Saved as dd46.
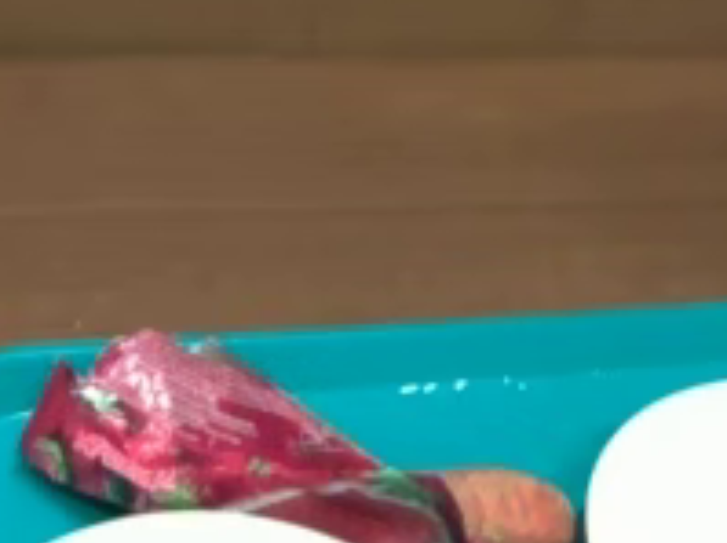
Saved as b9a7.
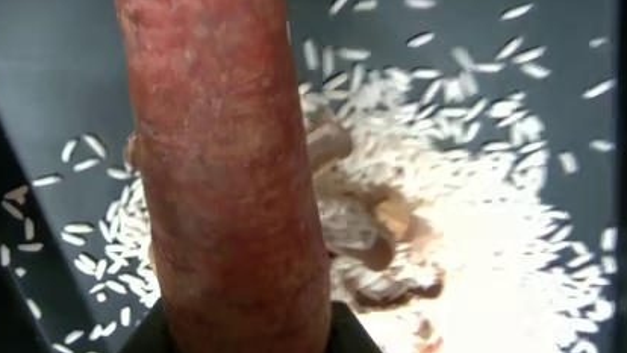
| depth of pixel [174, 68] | 6.1 cm |
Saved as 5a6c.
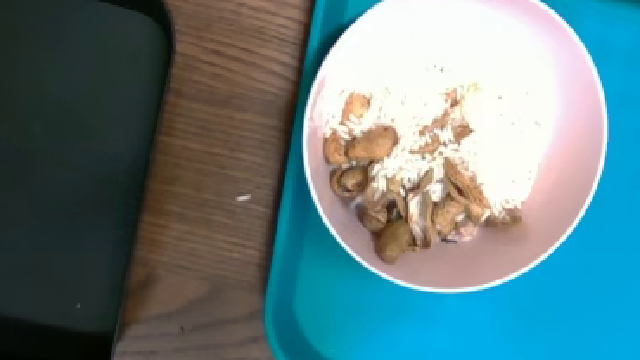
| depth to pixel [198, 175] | 26.0 cm |
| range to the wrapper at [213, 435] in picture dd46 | 32.3 cm |
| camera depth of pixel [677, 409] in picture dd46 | 37.9 cm |
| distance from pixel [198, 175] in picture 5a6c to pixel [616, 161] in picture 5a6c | 20.0 cm |
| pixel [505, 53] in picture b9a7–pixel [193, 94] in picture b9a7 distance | 8.5 cm |
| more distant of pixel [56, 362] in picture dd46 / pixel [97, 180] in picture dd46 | Pixel [97, 180] in picture dd46 |
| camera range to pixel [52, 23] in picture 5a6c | 24.5 cm |
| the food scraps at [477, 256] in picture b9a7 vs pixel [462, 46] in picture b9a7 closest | Pixel [462, 46] in picture b9a7 |
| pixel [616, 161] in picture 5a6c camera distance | 27.1 cm |
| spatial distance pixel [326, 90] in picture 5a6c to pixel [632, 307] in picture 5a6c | 19.6 cm |
